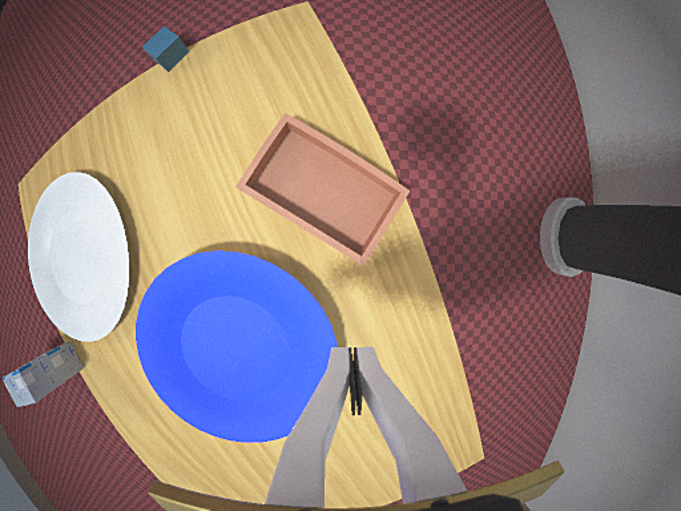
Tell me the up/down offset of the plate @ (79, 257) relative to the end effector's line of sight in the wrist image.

27 mm up

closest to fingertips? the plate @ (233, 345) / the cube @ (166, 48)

the plate

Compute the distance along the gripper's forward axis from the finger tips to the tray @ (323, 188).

about 117 mm

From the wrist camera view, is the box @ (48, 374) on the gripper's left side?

yes

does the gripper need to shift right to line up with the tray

no

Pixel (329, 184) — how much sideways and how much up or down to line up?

12 mm to the left, 77 mm up

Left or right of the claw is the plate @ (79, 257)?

left

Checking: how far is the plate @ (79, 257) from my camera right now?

about 206 mm

